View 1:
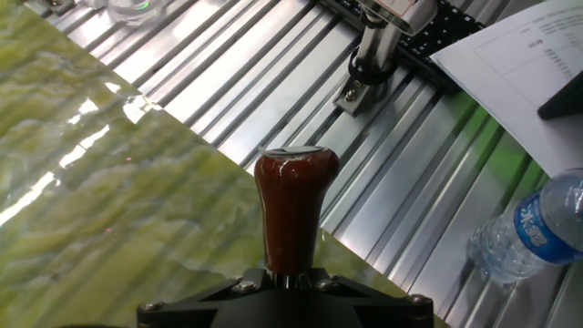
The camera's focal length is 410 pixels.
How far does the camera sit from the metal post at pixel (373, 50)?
0.417 metres
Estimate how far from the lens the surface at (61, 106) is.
0.450 metres
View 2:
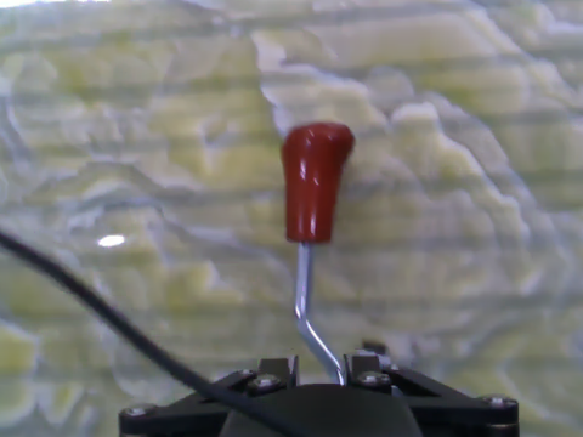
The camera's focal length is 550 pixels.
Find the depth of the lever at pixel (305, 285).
0.369 metres
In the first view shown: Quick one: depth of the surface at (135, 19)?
0.503 metres
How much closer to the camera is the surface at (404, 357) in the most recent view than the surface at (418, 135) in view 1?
0.099 metres
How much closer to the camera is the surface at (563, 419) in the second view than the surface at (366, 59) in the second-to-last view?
0.087 metres
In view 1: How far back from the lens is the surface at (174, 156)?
0.433 metres
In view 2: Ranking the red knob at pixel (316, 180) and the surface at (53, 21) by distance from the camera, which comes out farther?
the surface at (53, 21)
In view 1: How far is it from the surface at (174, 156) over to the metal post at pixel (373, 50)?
0.233 metres
